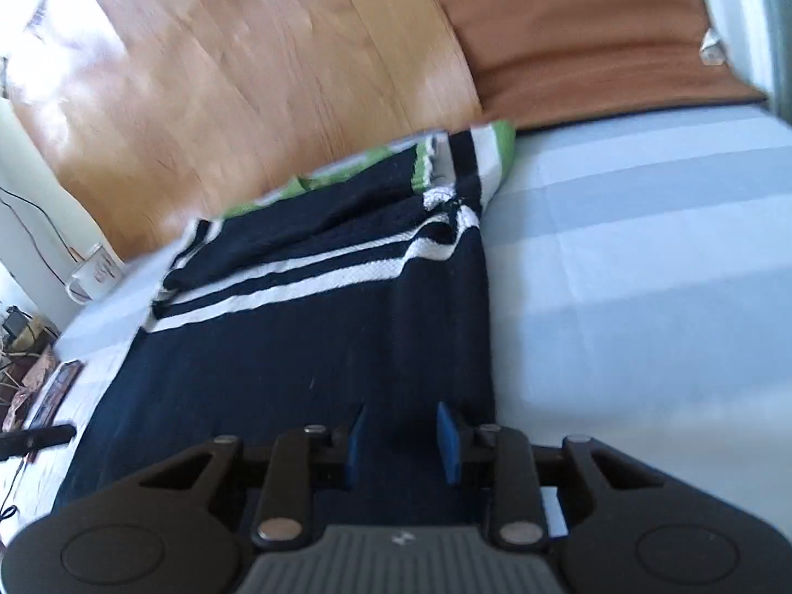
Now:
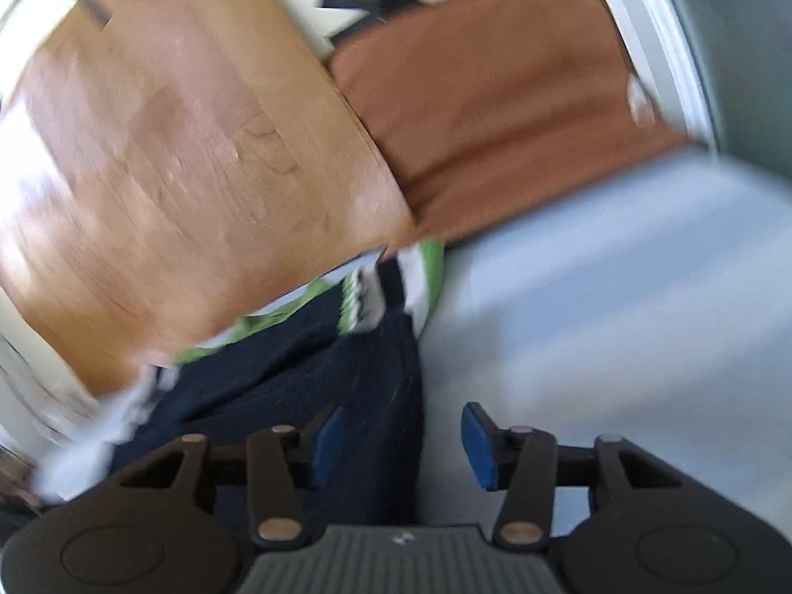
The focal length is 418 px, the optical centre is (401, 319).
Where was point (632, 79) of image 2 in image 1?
[709, 26]
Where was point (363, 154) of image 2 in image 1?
[440, 38]
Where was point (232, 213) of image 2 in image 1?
[297, 79]
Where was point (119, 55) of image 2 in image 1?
out of view
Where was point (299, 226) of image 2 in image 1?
[365, 98]
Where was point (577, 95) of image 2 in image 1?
[654, 27]
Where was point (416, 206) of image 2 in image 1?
[484, 96]
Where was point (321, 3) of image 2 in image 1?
out of view
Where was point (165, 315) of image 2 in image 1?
[211, 175]
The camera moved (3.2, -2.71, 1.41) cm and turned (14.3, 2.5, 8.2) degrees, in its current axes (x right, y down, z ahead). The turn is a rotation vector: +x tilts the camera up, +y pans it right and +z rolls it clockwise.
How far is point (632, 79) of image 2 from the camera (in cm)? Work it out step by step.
Match in image 1: (709, 26)
Lens distortion: too large to triangulate
Depth ≈ 41.9 cm
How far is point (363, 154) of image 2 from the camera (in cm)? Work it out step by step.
Match in image 1: (440, 38)
Lens distortion: too large to triangulate
Depth ≈ 48.4 cm
